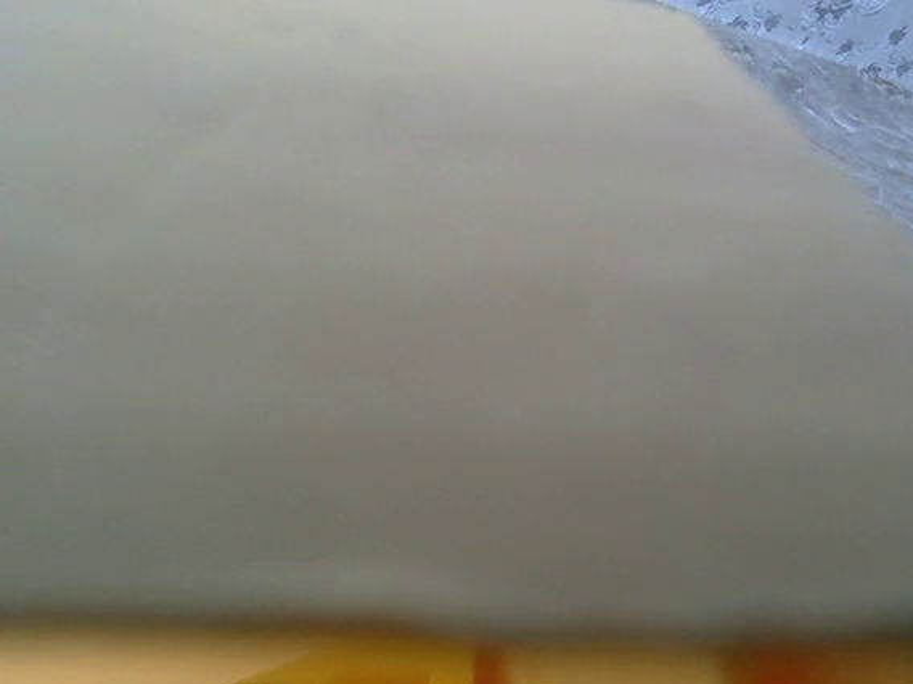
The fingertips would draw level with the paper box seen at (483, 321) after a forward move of 7.4 inches.
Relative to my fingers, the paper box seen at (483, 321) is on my left.
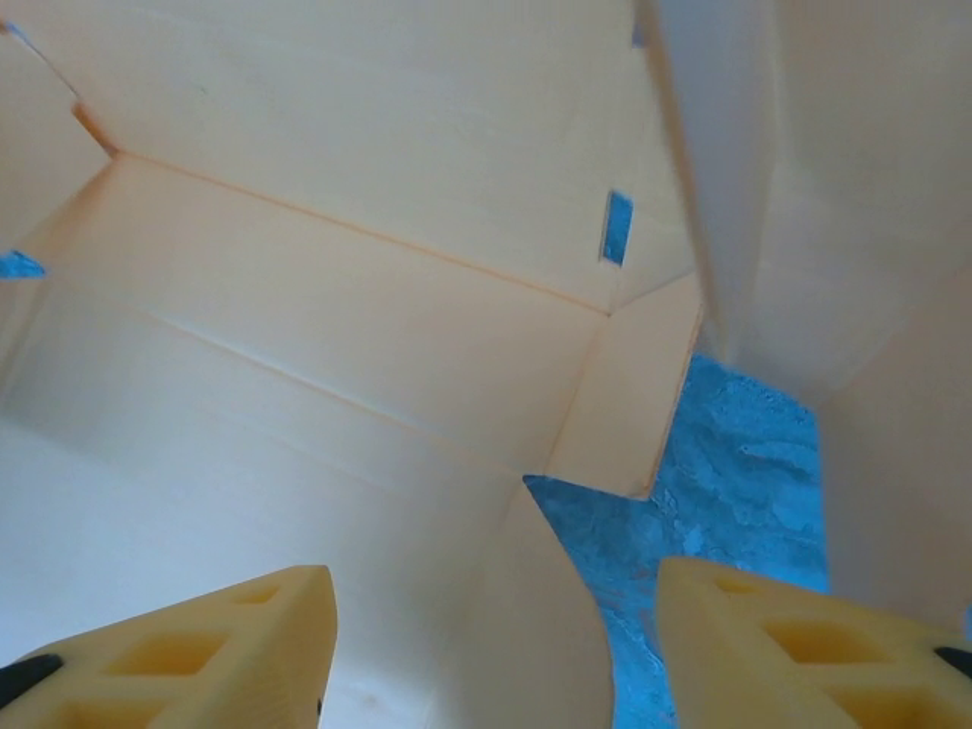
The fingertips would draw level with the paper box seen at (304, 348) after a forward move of 2.5 inches.
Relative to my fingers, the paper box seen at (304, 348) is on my left.
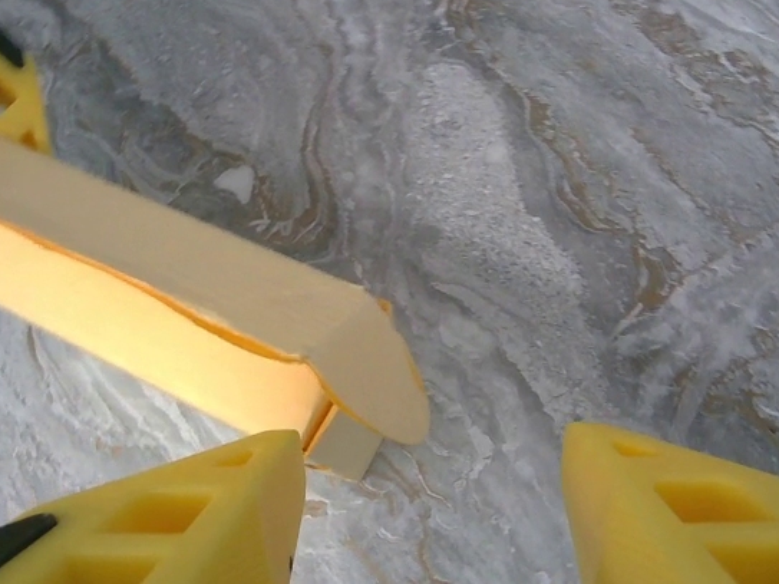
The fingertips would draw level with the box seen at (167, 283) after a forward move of 1.6 inches.
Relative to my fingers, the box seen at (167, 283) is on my left.
